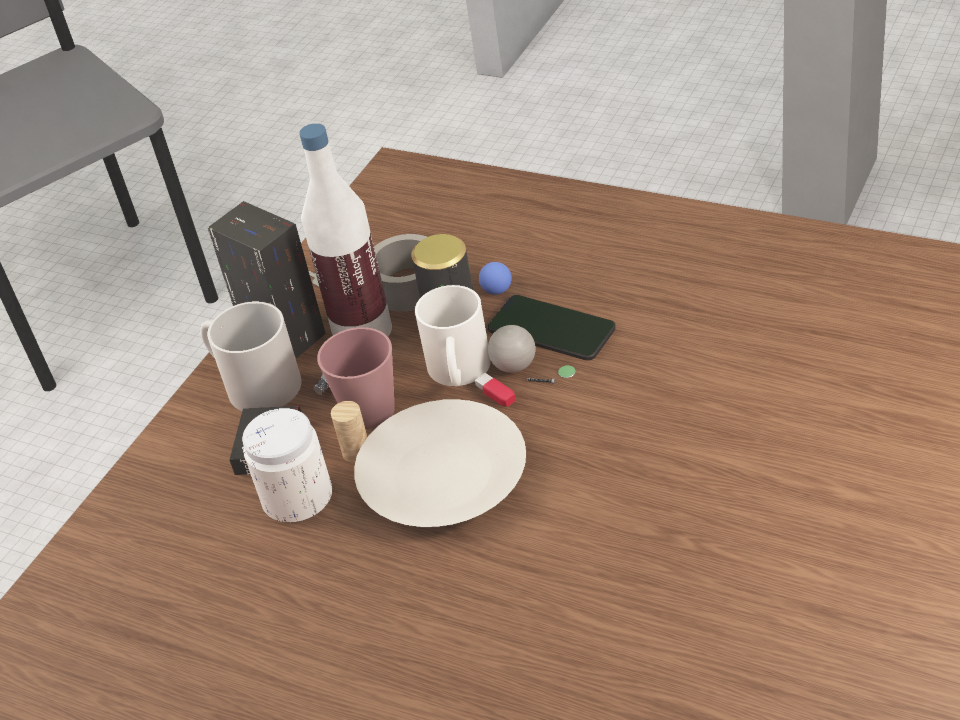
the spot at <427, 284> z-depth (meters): 1.72
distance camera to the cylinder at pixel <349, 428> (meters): 1.61
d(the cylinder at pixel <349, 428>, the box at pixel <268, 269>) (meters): 0.23
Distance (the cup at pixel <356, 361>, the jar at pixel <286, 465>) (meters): 0.21
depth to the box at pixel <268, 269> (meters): 1.70
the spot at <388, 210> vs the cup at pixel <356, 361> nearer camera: cup at pixel <356, 361>
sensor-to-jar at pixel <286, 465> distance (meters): 1.53
